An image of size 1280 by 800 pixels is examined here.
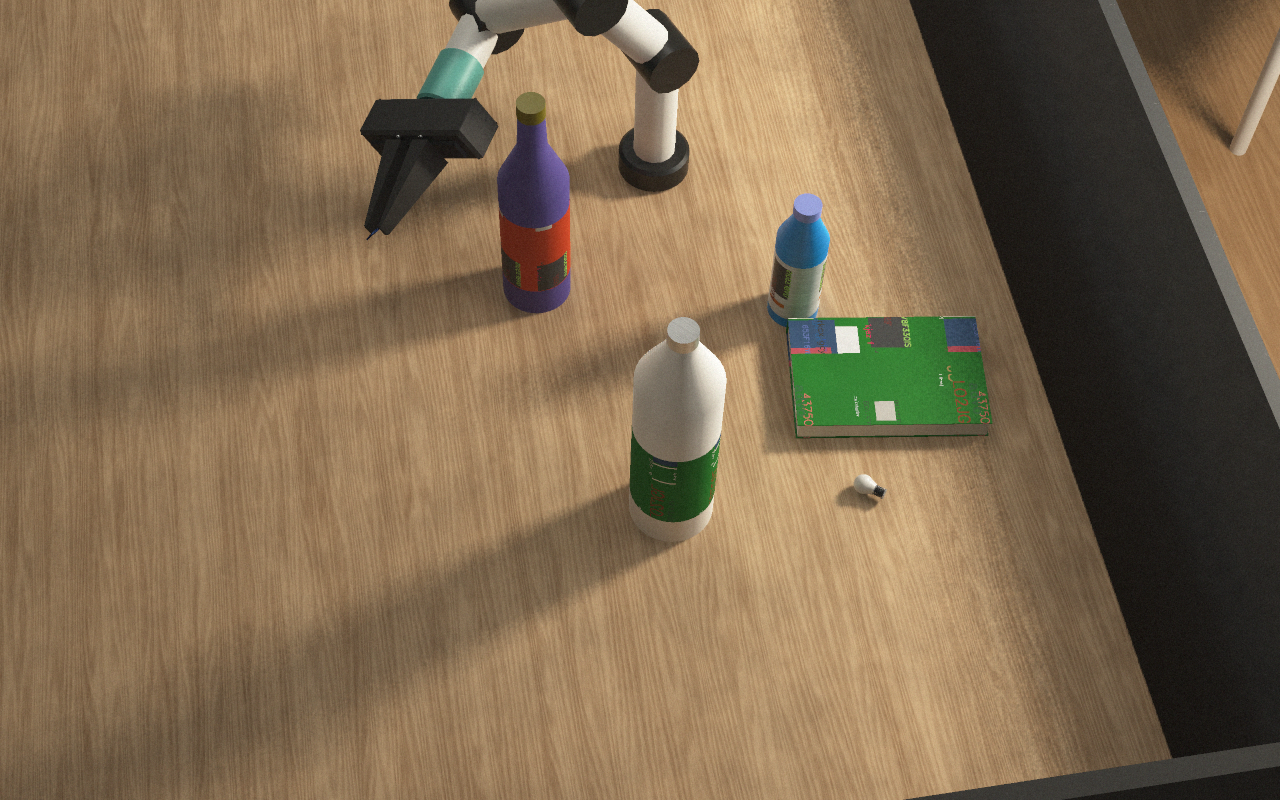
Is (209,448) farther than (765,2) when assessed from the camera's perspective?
No

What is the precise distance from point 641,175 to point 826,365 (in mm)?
331

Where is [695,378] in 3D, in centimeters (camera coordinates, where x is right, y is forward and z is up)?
(5.1, 175.6, 2.0)

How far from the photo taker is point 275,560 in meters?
1.942

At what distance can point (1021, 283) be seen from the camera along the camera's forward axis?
251.8cm

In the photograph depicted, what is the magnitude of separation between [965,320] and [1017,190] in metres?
0.448

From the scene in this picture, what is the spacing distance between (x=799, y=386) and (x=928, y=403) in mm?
139

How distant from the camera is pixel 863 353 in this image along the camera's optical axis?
2.074m

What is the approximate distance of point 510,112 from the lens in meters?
2.293

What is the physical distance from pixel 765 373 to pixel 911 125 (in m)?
0.415

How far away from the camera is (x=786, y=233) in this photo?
2.015m

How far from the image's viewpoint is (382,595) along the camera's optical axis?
1922 millimetres

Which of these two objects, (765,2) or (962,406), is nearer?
(962,406)

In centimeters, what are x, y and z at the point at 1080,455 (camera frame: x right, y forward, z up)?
(55.1, 237.4, -6.9)

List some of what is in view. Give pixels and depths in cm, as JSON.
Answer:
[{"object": "bulb", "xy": [868, 486], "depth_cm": 198.8}, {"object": "book", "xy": [887, 377], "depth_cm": 205.7}]

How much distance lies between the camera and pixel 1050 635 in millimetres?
1915

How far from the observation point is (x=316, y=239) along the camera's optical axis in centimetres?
217.6

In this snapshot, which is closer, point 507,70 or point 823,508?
point 823,508
